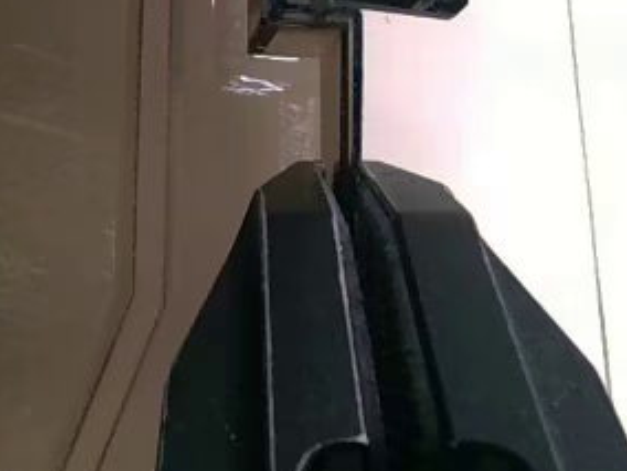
How far is the point at [208, 335] to the point at [316, 3] (inches)? No need to be exact.
=> About 2 inches.
Is the point at [325, 169] or the point at [568, 105] the nearer one?
=> The point at [325, 169].
What's the distance from my viewpoint to the point at [288, 244] (inches)? No need to be exact.
=> About 3 inches.
What depth would a depth sensor at the camera report for the point at [316, 3] (inches)? No need to be exact.
=> About 4 inches.
Tell me the distance between the camera and the point at [208, 335]. (Unit: inches) No need to be exact.
=> About 3 inches.
From the point at [568, 105], how far is the point at [416, 427] (inches)? No need to be exact.
=> About 7 inches.
how far the point at [288, 244] from the point at [325, 169]
(Unit: inches) No need to be exact.
=> About 1 inch.
